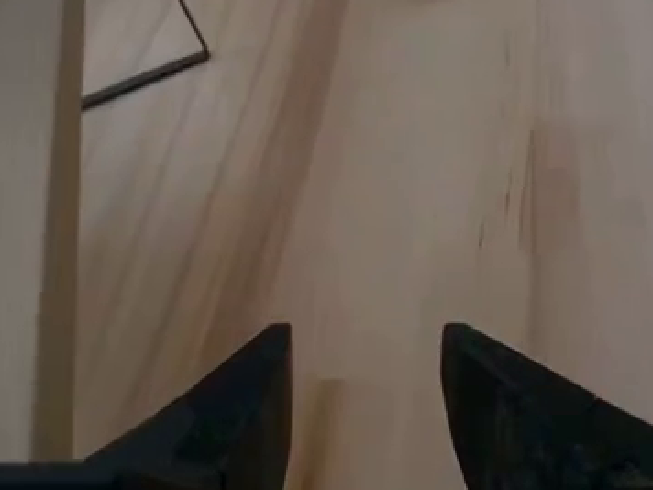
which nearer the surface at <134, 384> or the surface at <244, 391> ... the surface at <244, 391>
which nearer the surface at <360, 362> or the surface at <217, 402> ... the surface at <217, 402>
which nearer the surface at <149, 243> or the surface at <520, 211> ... the surface at <520, 211>
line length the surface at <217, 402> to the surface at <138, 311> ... 9.0 inches
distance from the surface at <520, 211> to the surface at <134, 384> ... 7.4 inches
